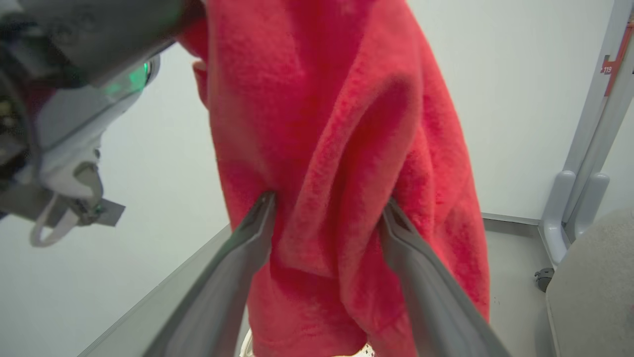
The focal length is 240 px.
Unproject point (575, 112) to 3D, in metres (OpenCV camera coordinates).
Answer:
(0.586, -0.149, 0.521)

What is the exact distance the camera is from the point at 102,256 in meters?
0.534

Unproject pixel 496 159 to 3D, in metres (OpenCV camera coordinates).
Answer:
(0.482, -0.051, 0.639)

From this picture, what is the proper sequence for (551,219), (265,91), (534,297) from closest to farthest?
(265,91)
(534,297)
(551,219)

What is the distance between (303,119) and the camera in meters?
0.090

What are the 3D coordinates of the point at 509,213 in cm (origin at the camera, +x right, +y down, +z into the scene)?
(55.7, 10.3, 68.8)

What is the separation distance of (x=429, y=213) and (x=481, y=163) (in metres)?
0.698

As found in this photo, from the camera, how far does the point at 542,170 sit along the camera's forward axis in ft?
1.978

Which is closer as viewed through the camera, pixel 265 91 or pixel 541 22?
pixel 265 91

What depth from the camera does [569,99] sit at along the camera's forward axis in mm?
516

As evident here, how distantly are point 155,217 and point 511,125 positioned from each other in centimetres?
93.8

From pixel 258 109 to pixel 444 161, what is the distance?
7.9cm

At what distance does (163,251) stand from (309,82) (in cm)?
74.6

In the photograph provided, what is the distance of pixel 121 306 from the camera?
578 millimetres

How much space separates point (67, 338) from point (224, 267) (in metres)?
0.729

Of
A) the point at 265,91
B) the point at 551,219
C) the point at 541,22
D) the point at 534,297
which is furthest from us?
the point at 551,219

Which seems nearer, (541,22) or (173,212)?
(541,22)

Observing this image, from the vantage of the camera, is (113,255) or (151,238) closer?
(113,255)

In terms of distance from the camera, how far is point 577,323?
0.316 metres

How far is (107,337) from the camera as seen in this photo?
1.959ft

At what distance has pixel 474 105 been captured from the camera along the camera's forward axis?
23.80 inches

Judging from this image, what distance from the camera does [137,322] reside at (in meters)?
0.644

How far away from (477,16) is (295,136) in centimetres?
66.3
